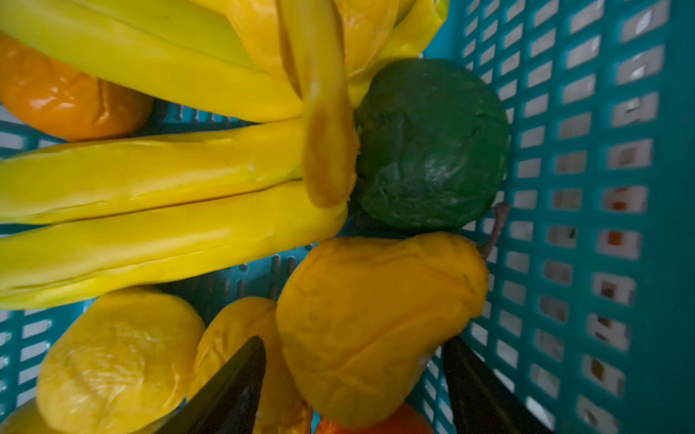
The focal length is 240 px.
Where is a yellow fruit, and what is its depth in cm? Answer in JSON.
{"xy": [375, 300], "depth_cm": 8.5}
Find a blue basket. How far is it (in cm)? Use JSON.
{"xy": [585, 42], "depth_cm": 7.4}
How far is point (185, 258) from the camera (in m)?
0.107
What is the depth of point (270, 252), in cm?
11.2
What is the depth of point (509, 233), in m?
0.094
